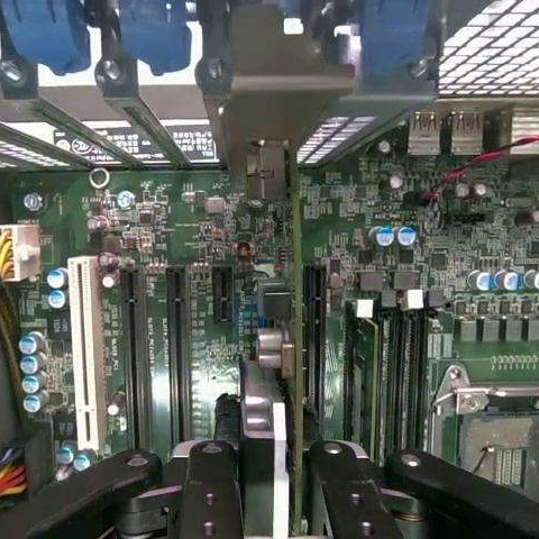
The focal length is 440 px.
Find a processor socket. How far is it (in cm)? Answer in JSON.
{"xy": [509, 432], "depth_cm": 20.7}
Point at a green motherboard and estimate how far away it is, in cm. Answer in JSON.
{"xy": [184, 224], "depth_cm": 19.8}
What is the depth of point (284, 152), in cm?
12.3
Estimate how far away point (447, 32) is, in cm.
10.3
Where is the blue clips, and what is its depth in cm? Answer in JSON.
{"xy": [148, 29], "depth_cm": 7.7}
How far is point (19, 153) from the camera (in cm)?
15.0
